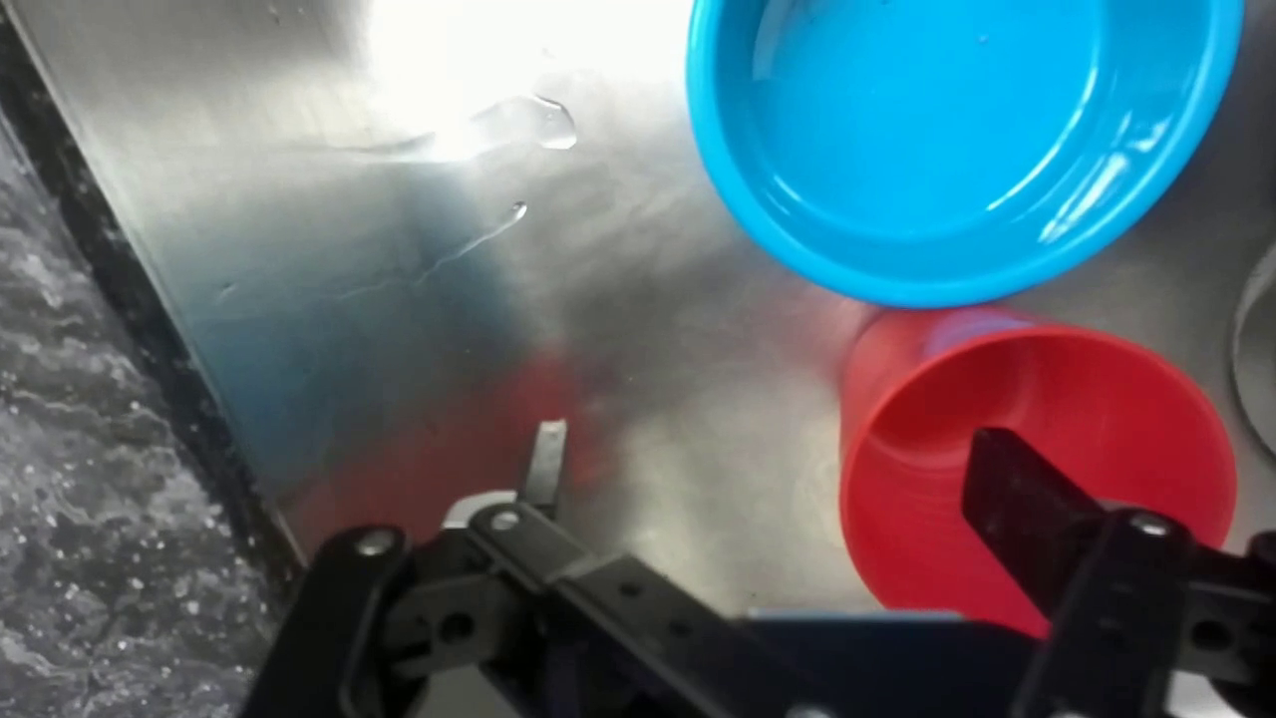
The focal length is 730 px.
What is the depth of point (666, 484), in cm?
25.5
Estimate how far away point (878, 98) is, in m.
0.20
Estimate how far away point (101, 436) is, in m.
0.12
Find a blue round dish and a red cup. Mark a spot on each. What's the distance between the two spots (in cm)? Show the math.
Blue round dish: pixel (941, 138), depth ≈ 20.1 cm
Red cup: pixel (928, 561), depth ≈ 19.2 cm
Difference in the image plane ≈ 11.4 cm
Depth difference = 20.1 − 19.2 = 0.9 cm
Distance = √(difference in the image plane² + depth difference²) = √(11.4² + 0.9²) = 11.4 cm
